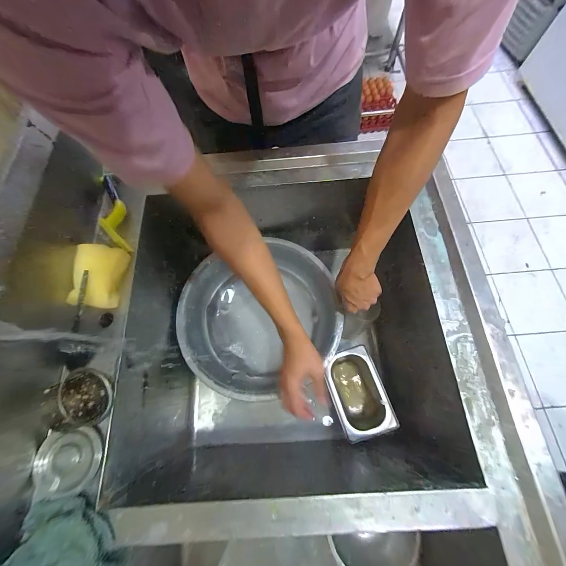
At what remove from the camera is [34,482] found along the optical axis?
33.0cm

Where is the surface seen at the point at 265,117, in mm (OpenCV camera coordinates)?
(-35, -336, 512)

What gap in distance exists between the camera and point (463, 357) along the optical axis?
369mm

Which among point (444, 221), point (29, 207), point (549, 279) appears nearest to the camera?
point (29, 207)

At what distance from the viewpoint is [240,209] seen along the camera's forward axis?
0.402 m

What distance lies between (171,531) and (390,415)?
422 millimetres

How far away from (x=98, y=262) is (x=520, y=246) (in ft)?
6.395

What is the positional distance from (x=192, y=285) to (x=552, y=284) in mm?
1776

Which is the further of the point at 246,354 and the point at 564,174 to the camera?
the point at 564,174

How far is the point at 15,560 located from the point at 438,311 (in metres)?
0.600

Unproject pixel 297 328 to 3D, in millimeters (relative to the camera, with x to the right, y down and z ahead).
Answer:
(24, 77, 426)

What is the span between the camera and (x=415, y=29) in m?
0.238

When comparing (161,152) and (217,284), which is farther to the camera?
(217,284)

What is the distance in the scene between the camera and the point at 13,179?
0.339 meters

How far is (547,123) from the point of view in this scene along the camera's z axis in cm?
166.0

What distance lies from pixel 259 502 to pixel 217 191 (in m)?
0.435

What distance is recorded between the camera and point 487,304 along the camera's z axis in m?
0.381

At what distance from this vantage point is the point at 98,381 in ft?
1.239

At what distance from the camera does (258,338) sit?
70.0 centimetres

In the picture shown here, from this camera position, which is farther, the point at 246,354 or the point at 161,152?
the point at 246,354

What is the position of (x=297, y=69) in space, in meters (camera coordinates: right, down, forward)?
(0.026, -0.374, 0.440)

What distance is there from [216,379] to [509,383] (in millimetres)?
504

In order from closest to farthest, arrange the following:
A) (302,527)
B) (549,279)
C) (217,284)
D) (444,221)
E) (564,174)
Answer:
(302,527) < (444,221) < (217,284) < (549,279) < (564,174)
